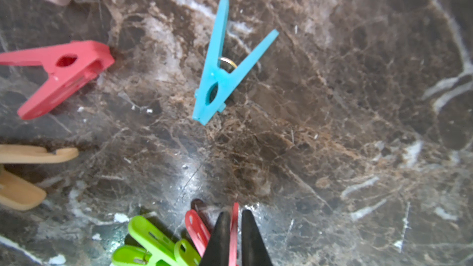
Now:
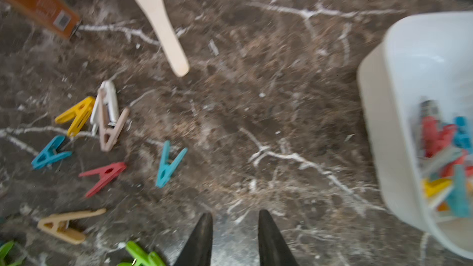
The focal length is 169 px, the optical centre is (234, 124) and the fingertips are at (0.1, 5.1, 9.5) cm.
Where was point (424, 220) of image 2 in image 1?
out of view
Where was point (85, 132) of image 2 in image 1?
out of view
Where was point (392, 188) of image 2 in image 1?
out of view
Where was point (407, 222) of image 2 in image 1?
out of view
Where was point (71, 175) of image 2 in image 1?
out of view
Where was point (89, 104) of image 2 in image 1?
out of view
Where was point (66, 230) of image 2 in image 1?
[0, 180]
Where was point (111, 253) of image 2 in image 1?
[102, 227]
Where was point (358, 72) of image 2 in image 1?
out of view
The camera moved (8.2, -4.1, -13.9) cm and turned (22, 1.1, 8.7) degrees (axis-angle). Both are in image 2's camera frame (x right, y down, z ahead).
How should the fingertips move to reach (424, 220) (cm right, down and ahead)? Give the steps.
In image 1: out of view, so can't triangulate
Estimated depth: about 16.6 cm
Right of the camera: about 18.7 cm
Down from the camera: about 8.8 cm
From the fingertips = (right, down, depth) - fingertips = (18.7, 8.8, 16.6) - (0.1, 5.1, 9.5) = (18.6, 3.7, 7.1) cm
Between the fingers? no
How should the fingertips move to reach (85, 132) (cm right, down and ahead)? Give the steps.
In image 1: out of view, so can't triangulate
Estimated depth: about 24.2 cm
Right of the camera: about -21.5 cm
Down from the camera: about 1.0 cm
From the fingertips = (right, down, depth) - fingertips = (-21.5, 1.0, 24.2) - (0.1, 5.1, 9.5) = (-21.6, -4.1, 14.7) cm
Between the fingers? no
